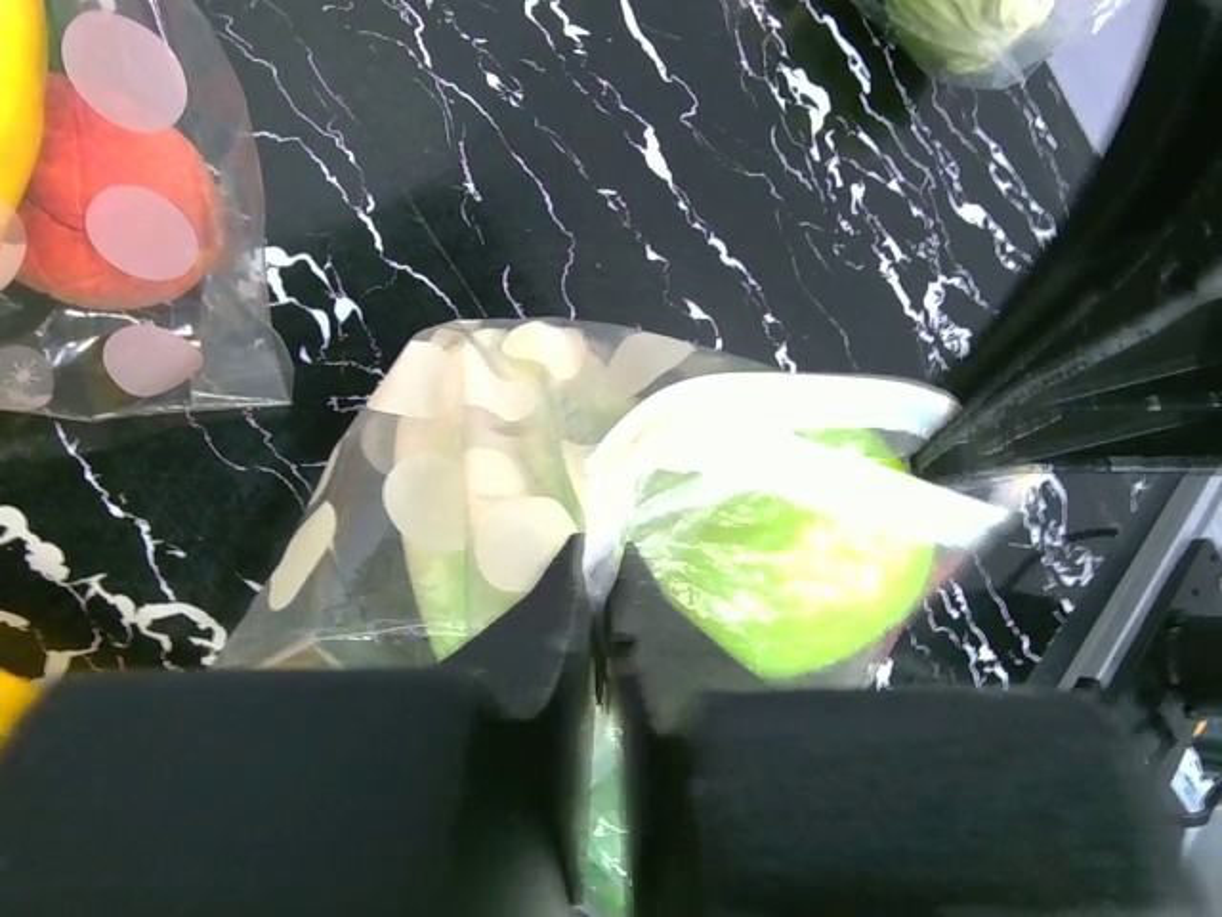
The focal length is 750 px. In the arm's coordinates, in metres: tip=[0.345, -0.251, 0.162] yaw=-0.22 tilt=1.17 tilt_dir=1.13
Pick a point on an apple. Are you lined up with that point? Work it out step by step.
Apple: pixel (783, 574)
Going straight down, the gripper lands at: (424, 602)
Offset right in the image ≈ 0.042 m
Offset up in the image ≈ -0.001 m
Image right, in the arm's axes = (cos(yaw), sin(yaw)) = (cos(-0.22), sin(-0.22)) = (0.976, -0.218)
Image up, in the arm's axes = (-sin(yaw), cos(yaw)) = (0.218, 0.976)
Move = offset right * image right + offset up * image up = 0.042 * (0.976, -0.218) + (-0.001) * (0.218, 0.976) = (0.041, -0.010) m
Target = tip + move = (0.345, -0.251) + (0.041, -0.010) = (0.386, -0.261) m
Distance to move = sqrt(0.041^2 + (-0.010)^2) = 0.042 m
Lined up (within 0.02 m)? 0.042 >= 0.02, so no
